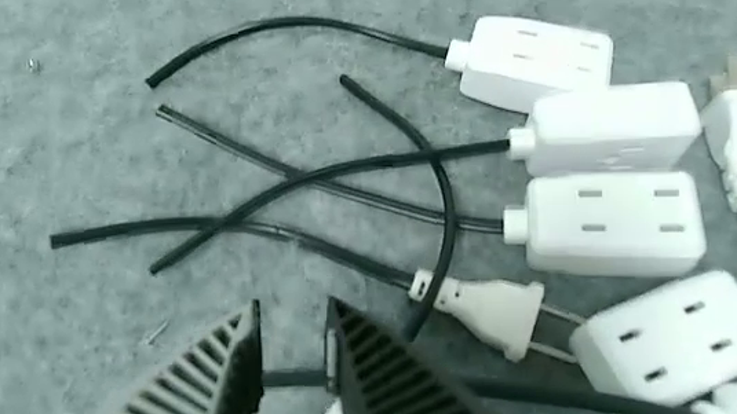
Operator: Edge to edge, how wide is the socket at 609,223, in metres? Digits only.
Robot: 0.029
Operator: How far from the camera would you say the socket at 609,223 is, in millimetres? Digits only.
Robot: 172
